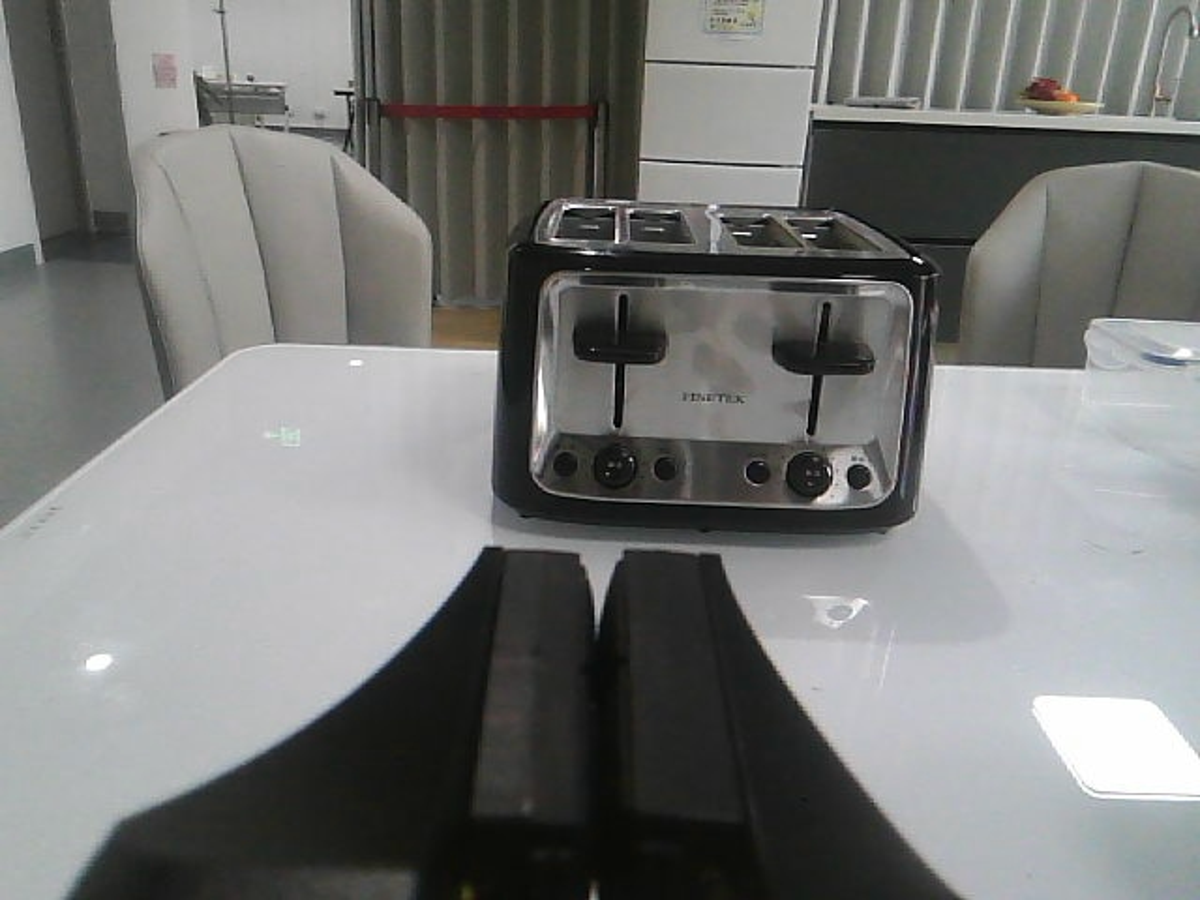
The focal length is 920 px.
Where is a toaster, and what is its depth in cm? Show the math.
Pixel: (715, 366)
Endpoints: (499, 352), (929, 380)
Apparent span = sqrt((929 - 499)^2 + (380 - 352)^2) = 431 px
True span: about 25.2 cm
Distance = focal length * true span / apparent span = 920 * 25.2 / 431 = 53.8 cm
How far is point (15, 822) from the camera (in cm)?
34.1
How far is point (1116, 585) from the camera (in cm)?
53.9
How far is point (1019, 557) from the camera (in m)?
0.567
